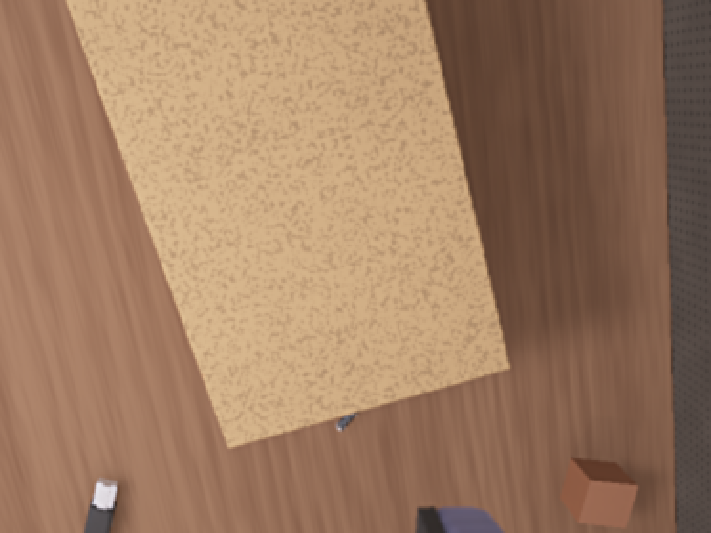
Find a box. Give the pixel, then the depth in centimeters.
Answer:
[295, 153], 29.9 centimeters

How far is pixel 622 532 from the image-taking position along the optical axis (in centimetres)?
47.4

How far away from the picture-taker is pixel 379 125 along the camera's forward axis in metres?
0.30

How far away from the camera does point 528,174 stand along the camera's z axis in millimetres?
416

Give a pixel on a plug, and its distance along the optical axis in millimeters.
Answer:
(100,518), 414 millimeters

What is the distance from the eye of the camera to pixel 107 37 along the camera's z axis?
0.28 m

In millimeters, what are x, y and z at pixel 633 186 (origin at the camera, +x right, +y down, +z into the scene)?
(145, -42, 425)

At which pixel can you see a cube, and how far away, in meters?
[599,493], 0.433 meters

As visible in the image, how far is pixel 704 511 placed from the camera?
114.0 cm

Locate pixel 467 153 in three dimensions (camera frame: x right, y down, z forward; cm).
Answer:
(5.6, -5.9, 40.9)

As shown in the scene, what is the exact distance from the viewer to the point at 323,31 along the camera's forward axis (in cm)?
29.0

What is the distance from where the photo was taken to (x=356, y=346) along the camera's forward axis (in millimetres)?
320

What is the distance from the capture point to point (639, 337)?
445 mm
